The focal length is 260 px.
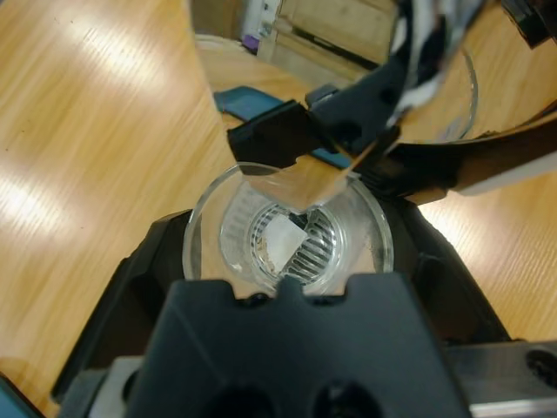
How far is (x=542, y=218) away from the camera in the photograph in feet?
0.629

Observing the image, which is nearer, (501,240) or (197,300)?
(197,300)

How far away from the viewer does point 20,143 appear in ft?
0.699

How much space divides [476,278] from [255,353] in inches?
8.12

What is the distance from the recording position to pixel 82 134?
21.2 cm

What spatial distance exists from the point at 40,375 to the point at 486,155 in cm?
30.3

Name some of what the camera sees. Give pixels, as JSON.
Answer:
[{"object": "clear glass tumbler", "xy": [289, 237]}]

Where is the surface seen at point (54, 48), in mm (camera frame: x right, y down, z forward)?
(-205, -158, 221)

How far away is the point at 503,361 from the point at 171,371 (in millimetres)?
60

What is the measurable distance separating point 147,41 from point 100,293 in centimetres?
21.1

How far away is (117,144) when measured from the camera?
0.210 meters

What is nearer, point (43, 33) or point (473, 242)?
point (473, 242)

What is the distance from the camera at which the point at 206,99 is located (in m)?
0.210

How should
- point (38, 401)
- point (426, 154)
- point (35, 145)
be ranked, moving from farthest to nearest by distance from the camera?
point (35, 145), point (38, 401), point (426, 154)

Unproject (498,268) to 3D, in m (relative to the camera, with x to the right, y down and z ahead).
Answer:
(0.158, 0.032, 0.189)

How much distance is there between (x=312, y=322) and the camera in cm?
4.9

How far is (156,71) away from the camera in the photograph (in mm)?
215

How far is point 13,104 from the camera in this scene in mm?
217
